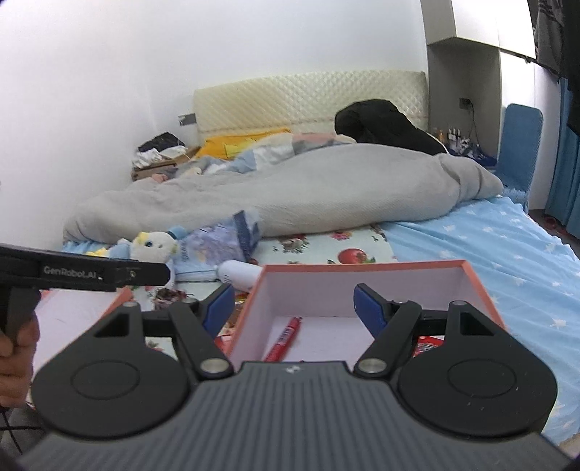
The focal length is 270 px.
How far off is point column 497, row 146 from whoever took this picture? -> 1.42 m.
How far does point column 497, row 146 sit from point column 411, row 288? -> 1.71 m.
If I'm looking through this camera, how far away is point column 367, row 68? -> 1.73 m.
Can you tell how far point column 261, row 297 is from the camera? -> 0.41 m.
